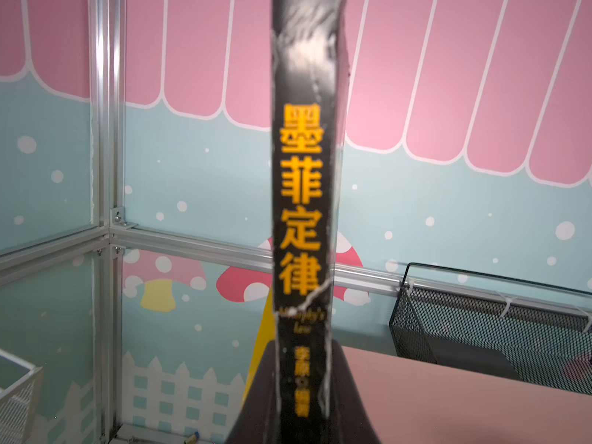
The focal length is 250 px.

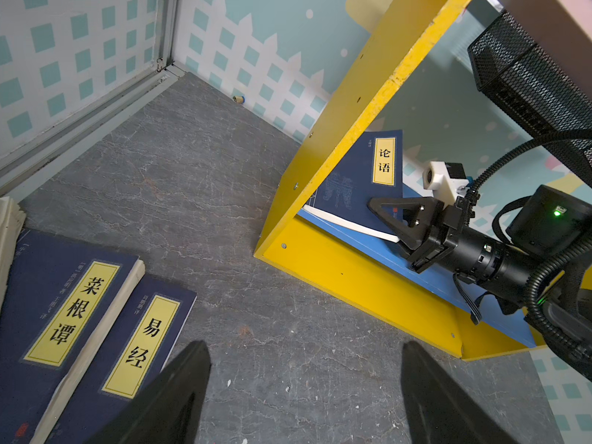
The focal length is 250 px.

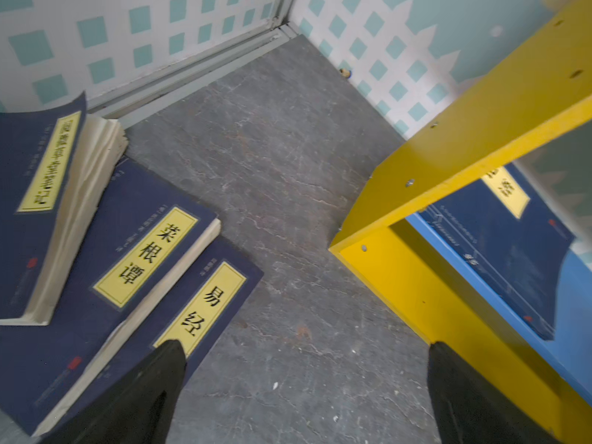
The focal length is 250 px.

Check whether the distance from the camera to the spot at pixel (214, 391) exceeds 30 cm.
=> nope
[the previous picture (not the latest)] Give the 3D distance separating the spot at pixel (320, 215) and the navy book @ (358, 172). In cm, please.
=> 9.5
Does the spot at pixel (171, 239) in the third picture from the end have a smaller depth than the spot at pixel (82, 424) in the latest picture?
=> nope
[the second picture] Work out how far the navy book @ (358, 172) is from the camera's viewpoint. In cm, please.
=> 36.2
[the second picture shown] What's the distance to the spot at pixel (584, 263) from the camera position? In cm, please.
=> 22.0
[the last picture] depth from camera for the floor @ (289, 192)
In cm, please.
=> 35.9
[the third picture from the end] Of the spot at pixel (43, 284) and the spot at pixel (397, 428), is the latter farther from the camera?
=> nope
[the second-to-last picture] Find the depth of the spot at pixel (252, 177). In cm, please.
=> 49.8
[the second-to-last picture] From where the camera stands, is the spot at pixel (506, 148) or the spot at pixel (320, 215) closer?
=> spot at pixel (320, 215)
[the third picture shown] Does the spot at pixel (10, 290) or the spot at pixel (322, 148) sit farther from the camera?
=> spot at pixel (322, 148)
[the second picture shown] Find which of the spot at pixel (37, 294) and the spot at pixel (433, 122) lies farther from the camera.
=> spot at pixel (433, 122)
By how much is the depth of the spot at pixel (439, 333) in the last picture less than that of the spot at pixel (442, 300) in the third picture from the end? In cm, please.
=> 5.9
